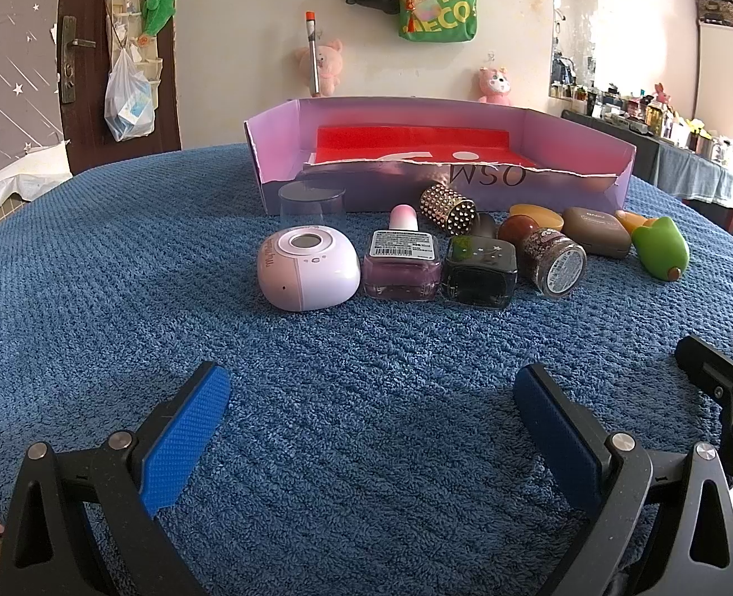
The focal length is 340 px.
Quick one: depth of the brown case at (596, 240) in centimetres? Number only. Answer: 18.1
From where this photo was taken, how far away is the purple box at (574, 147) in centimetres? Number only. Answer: 29.7
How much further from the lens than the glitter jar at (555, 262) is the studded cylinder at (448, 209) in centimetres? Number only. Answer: 5.3
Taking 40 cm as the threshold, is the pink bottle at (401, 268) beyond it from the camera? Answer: No.
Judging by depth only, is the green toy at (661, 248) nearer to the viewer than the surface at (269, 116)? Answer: Yes.
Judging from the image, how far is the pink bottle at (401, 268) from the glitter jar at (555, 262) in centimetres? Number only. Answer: 7.3
